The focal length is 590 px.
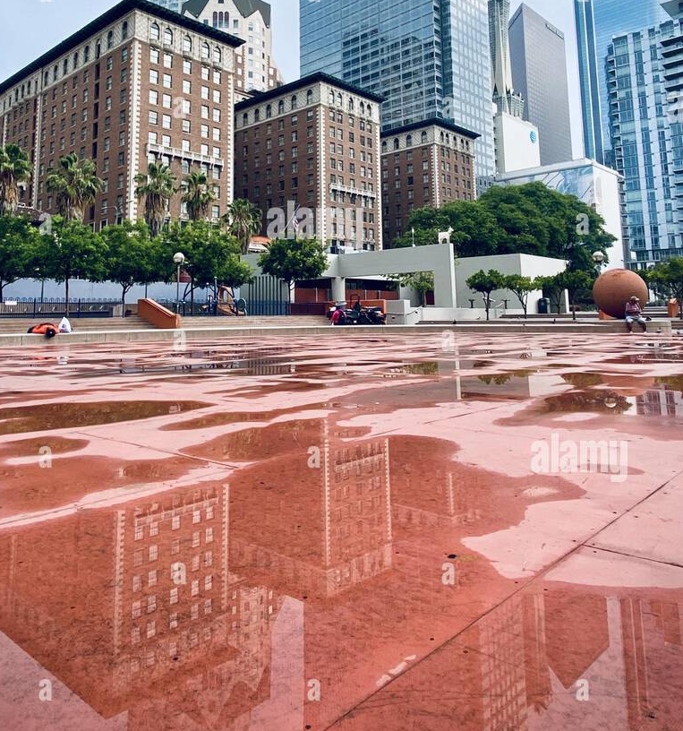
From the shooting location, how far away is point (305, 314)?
167 feet

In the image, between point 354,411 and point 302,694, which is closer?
point 302,694

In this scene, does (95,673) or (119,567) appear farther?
(119,567)

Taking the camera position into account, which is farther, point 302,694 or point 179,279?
point 179,279

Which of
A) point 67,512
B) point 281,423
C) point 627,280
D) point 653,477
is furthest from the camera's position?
point 627,280

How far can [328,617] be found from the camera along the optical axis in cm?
258

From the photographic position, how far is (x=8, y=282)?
42.3m

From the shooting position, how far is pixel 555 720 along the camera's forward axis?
6.47ft

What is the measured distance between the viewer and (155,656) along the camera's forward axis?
227 cm

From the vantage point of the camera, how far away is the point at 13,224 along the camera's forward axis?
3942 cm

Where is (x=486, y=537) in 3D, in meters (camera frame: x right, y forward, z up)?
(0.78, 3.46, -0.90)

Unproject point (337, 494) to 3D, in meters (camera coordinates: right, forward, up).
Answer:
(-0.04, 4.19, -0.83)

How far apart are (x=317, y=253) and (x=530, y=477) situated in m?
49.1

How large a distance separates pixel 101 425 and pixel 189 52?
71.5 meters

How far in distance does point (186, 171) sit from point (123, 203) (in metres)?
9.75

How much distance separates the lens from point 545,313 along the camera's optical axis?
61.9 m

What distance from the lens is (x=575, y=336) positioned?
2994 cm

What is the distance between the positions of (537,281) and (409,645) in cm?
5619

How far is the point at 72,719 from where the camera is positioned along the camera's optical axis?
6.23 ft

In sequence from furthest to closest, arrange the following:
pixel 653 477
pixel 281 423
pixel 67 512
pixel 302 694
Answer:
pixel 281 423 → pixel 653 477 → pixel 67 512 → pixel 302 694

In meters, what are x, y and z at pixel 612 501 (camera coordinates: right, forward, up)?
(1.73, 4.07, -0.83)

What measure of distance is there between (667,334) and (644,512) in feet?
96.7

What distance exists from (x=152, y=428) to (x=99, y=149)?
68.8 metres
